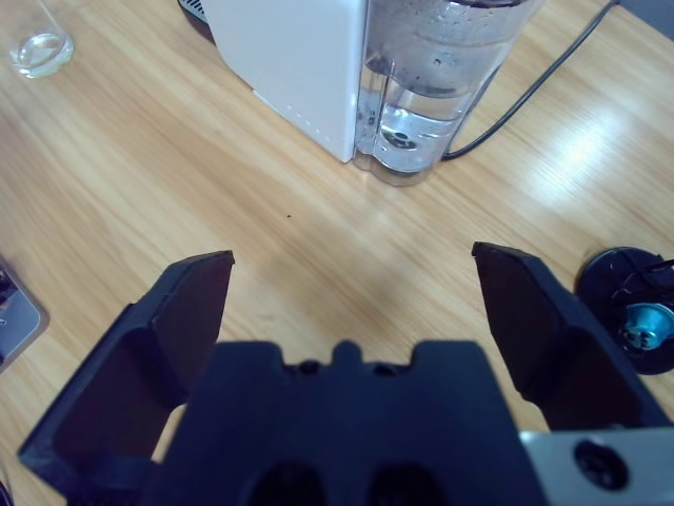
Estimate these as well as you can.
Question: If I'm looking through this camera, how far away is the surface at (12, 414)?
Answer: Estimated at 22.9cm.

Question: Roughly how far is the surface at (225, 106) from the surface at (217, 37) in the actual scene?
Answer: 5.9cm

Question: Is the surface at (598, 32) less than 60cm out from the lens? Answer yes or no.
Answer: yes

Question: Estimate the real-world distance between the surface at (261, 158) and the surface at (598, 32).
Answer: Just about 42.7cm.

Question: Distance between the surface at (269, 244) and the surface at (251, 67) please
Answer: Best guess: 16.3cm.

